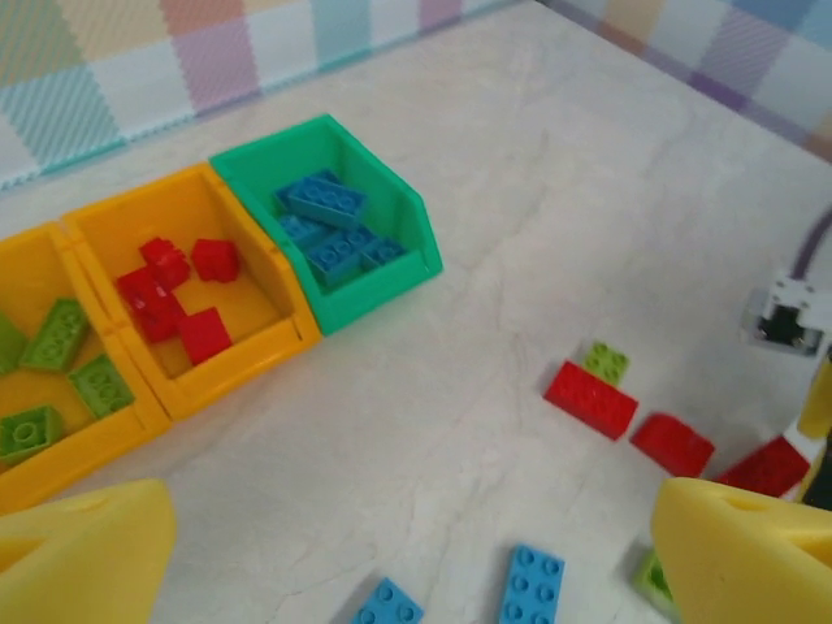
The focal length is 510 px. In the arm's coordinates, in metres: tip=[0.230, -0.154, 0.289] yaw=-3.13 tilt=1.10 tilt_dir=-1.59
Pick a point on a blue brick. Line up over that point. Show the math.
Blue brick: at (536, 572)
Where the gripper would land: below the image
Offset right in the image ≈ 0.093 m
Offset up in the image ≈ 0.034 m
Image right, in the arm's axes = (cos(yaw), sin(yaw)) = (cos(-3.13), sin(-3.13)) = (-1.000, -0.012)
Image up, in the arm's axes = (-sin(yaw), cos(yaw)) = (0.012, -1.000)
Move = offset right × image right + offset up × image up = 0.093 × (-1.000, -0.012) + 0.034 × (0.012, -1.000) = (-0.093, -0.035) m
New position = tip + move = (0.230, -0.154) + (-0.093, -0.035) = (0.137, -0.189) m
Distance to move = √((-0.093)² + (-0.035)²) = 0.099 m
Already lined up (within 0.02 m)? 0.099 ≥ 0.02, so no
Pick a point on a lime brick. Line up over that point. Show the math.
Lime brick: at (53, 350)
Where the gripper would land: below the image
Offset right in the image ≈ -0.262 m
Offset up in the image ≈ 0.187 m
Image right, in the arm's axes = (cos(yaw), sin(yaw)) = (cos(-3.13), sin(-3.13)) = (-1.000, -0.012)
Image up, in the arm's axes = (-sin(yaw), cos(yaw)) = (0.012, -1.000)
Move = offset right × image right + offset up × image up = -0.262 × (-1.000, -0.012) + 0.187 × (0.012, -1.000) = (0.264, -0.184) m
New position = tip + move = (0.230, -0.154) + (0.264, -0.184) = (0.494, -0.338) m
Distance to move = √(0.264² + (-0.184)²) = 0.322 m
Already lined up (within 0.02 m)? 0.322 ≥ 0.02, so no
